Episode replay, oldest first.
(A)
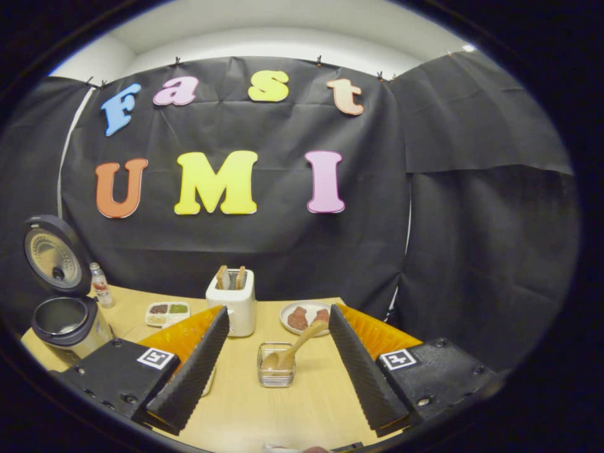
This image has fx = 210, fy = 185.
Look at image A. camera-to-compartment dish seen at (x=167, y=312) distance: 49.6 cm
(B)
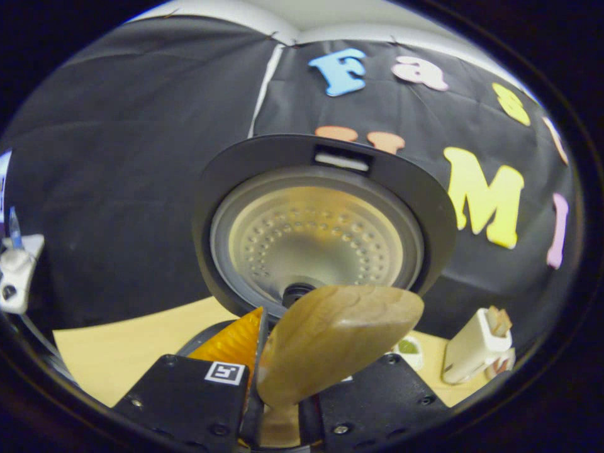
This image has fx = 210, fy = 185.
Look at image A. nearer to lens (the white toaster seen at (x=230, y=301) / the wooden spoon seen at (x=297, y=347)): the wooden spoon
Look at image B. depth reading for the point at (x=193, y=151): 63.1 cm
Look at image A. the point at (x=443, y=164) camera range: 68.0 cm
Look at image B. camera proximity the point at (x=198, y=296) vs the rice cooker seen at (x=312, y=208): the rice cooker seen at (x=312, y=208)
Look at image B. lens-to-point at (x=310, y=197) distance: 13.5 cm
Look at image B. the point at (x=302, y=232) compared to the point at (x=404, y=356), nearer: the point at (x=302, y=232)
